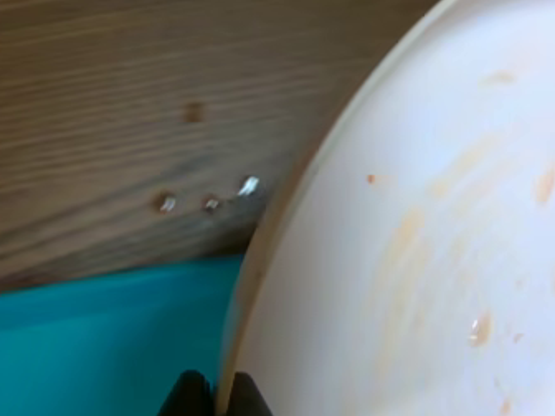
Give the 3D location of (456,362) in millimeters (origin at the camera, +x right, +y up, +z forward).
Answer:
(43, -37, 135)

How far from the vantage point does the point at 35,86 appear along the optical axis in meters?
0.255

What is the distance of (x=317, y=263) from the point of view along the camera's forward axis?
115mm

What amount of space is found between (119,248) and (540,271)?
181 mm

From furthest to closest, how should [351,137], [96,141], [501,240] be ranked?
[96,141] → [501,240] → [351,137]

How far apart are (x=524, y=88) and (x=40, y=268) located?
21.3 centimetres

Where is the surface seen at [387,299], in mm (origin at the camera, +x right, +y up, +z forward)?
(24, -21, 124)

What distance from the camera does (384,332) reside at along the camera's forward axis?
0.126 m

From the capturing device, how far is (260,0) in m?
0.280

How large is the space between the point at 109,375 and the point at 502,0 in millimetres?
215

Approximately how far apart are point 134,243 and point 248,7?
0.442 feet

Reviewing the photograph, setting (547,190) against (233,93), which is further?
(233,93)

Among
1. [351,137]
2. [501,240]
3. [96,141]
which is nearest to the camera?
[351,137]

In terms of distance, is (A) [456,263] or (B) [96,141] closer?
(A) [456,263]

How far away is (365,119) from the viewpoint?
0.369 feet

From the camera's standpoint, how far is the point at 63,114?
25.5cm

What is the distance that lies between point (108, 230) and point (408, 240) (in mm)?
171

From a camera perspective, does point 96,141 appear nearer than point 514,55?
No

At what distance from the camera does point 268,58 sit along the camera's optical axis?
27.7cm

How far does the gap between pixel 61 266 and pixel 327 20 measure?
0.184m

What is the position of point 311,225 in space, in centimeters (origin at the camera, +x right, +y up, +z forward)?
(0.7, -0.4, 11.3)

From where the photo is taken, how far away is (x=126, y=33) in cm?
26.6

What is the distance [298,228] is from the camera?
11.2cm
